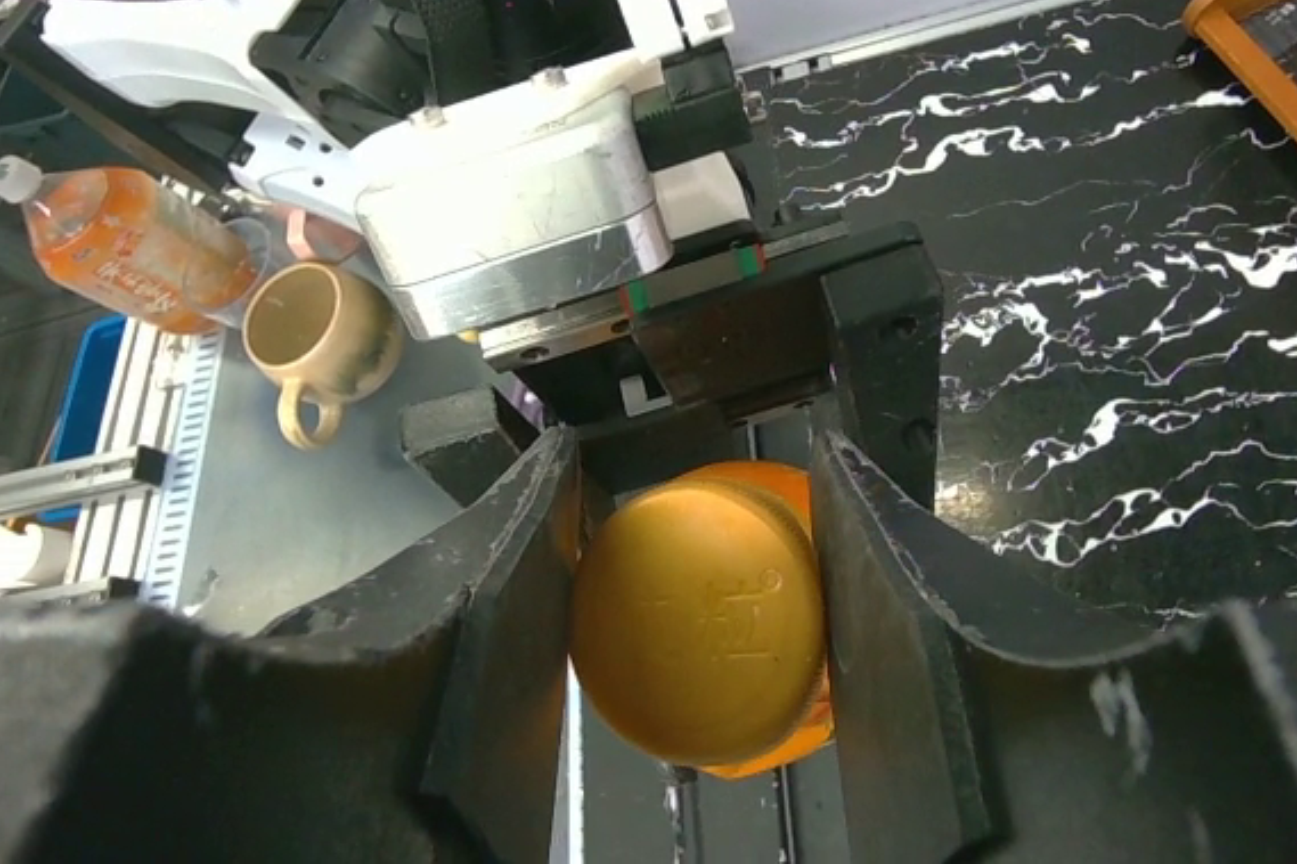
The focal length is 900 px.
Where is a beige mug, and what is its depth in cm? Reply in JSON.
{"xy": [320, 329], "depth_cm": 67.1}
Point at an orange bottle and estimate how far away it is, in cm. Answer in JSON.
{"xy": [117, 238], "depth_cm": 67.3}
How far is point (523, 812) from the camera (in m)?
0.085
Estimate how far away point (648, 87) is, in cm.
13.7
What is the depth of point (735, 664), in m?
0.115
